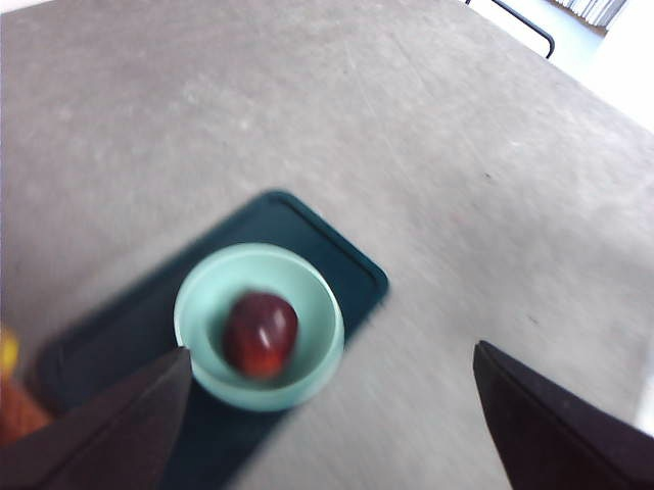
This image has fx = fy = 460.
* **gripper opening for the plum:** 6 centimetres.
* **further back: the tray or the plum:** The tray.
